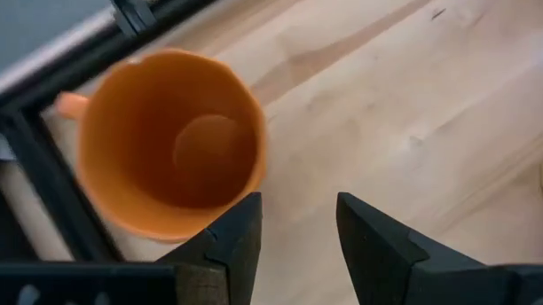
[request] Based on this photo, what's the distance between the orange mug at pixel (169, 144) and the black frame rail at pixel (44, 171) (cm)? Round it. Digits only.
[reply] 10
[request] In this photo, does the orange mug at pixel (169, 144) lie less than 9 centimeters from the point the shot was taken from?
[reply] No.
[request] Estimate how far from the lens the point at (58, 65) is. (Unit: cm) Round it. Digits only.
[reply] 22
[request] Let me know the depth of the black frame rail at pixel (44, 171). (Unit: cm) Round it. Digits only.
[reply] 22
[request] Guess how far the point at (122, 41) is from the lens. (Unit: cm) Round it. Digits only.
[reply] 22
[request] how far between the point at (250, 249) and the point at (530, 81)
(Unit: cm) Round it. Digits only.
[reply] 27
